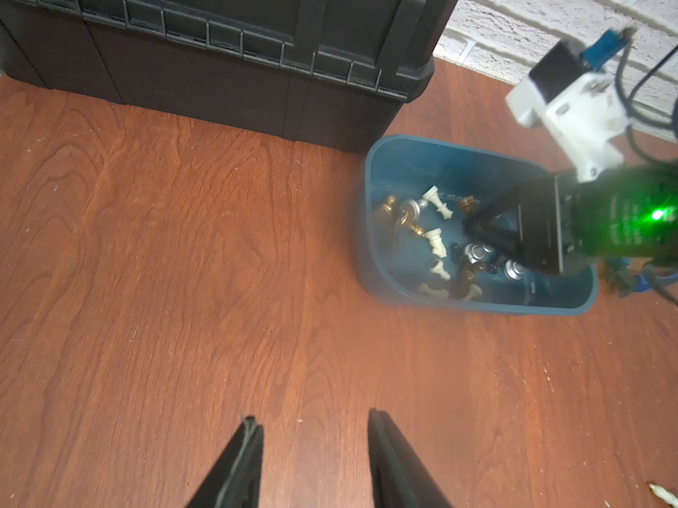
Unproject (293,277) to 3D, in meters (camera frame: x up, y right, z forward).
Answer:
(-0.022, -0.047, 0.282)

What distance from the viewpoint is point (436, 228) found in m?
0.333

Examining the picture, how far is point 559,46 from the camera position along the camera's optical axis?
0.235 meters

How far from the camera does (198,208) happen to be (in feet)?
0.912

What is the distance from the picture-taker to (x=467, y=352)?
31.2cm

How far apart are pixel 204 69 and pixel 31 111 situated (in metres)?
0.188

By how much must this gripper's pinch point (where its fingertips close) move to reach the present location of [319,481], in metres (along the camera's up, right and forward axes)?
(-0.124, -0.010, 0.136)

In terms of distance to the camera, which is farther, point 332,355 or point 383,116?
point 383,116

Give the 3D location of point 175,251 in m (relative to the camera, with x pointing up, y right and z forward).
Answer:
(0.002, -0.155, 0.258)

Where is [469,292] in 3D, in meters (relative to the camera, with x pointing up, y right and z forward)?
(-0.040, 0.143, 0.324)

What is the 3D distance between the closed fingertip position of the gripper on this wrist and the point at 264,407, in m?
0.169

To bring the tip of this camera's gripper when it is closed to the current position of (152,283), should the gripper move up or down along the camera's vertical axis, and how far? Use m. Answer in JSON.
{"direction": "up", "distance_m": 0.027}

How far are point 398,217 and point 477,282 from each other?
11.9cm

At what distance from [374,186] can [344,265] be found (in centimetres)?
10.2

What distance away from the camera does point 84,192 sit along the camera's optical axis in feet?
0.829

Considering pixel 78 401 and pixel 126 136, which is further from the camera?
pixel 126 136

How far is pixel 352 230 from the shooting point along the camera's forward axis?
314 millimetres

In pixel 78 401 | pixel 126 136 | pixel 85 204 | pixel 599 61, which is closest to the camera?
pixel 78 401

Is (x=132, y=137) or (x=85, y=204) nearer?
(x=85, y=204)

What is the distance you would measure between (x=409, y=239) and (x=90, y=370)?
1.045ft

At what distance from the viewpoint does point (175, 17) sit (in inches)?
8.12

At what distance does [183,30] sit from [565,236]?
1.136ft

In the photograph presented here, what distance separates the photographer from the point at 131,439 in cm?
20.4

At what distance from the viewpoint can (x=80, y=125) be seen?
272mm

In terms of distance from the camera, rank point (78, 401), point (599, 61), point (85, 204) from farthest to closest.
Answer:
point (85, 204) → point (599, 61) → point (78, 401)

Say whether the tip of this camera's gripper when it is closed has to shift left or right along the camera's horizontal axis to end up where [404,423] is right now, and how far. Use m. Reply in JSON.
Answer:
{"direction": "right", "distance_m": 0.067}

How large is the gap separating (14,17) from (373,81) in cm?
29.0
